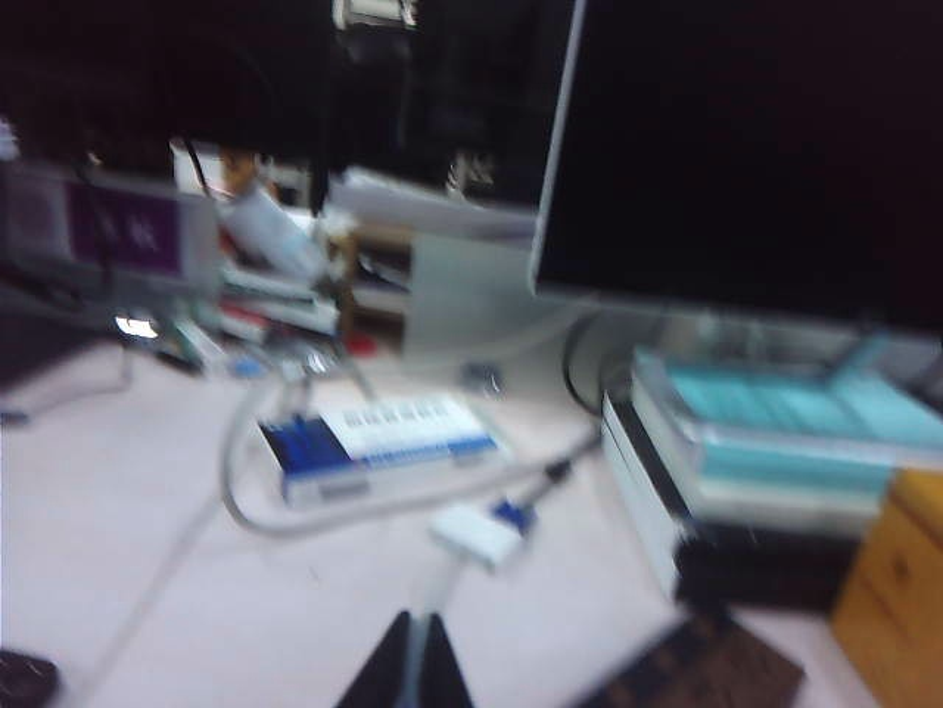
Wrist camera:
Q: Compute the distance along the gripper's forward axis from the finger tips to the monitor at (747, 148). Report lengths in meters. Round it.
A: Roughly 0.40 m
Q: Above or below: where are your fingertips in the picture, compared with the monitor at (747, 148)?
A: Below
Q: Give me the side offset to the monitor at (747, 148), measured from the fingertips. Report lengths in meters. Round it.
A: 0.18 m to the right
